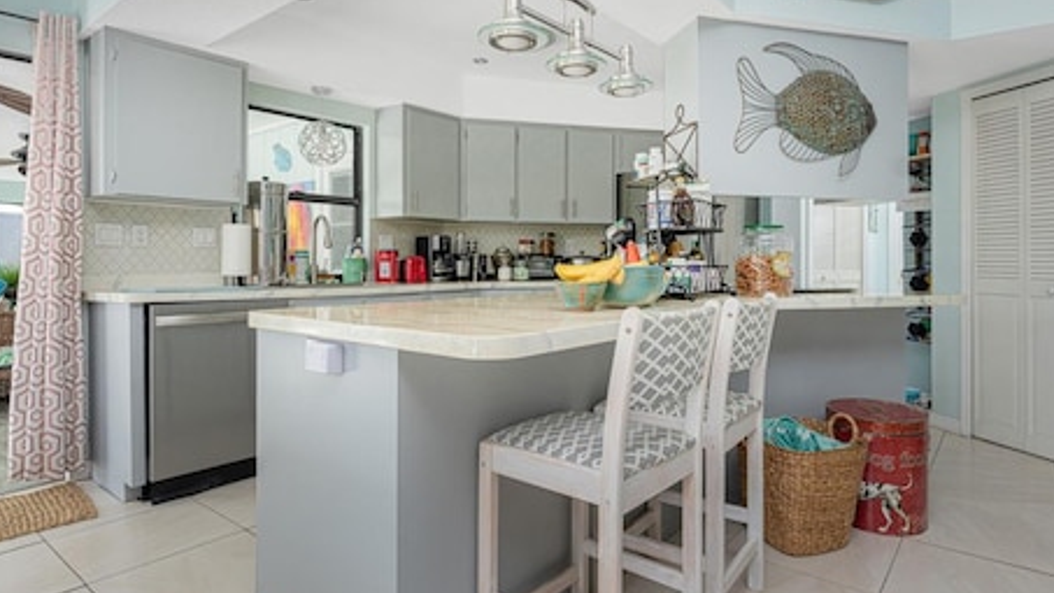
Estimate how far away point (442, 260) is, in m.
4.719
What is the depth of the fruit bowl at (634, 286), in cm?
178.5
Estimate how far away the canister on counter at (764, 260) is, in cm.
278.2
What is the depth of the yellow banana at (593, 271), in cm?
169.5
